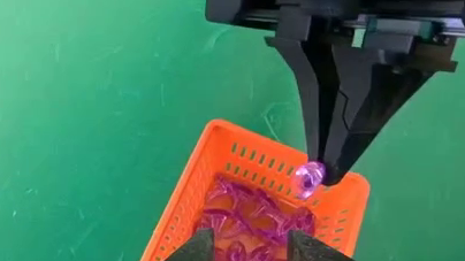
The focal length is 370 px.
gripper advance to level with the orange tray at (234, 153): 158mm
